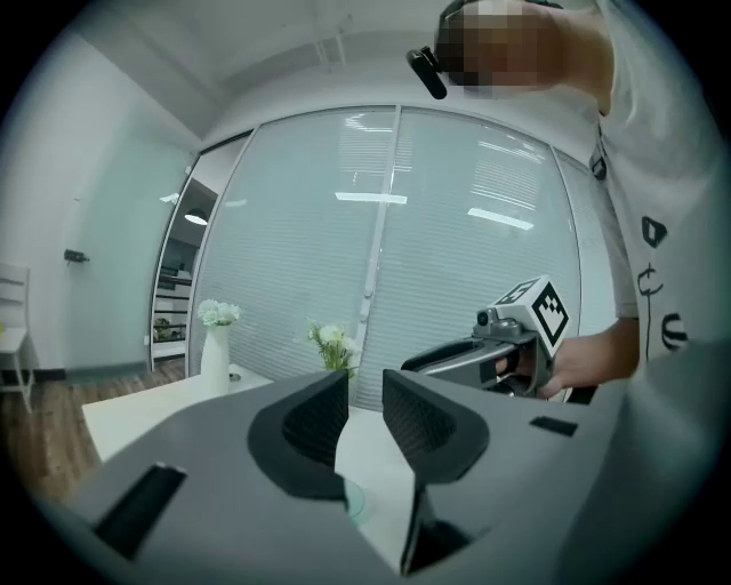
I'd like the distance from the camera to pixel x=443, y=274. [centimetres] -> Pixel x=443, y=274 sits about 66.2 cm away.
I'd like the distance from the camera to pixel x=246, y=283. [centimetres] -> Pixel x=246, y=283 sits about 79.9 cm away.
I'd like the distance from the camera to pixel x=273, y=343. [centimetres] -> Pixel x=273, y=343 sits about 73.6 cm away.
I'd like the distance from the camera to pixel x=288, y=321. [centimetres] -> Pixel x=288, y=321 sits about 73.7 cm away.
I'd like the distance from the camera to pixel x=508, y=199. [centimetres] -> Pixel x=508, y=199 sits about 64.7 cm away.
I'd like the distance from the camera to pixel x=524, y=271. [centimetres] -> Pixel x=524, y=271 sits about 60.7 cm away.
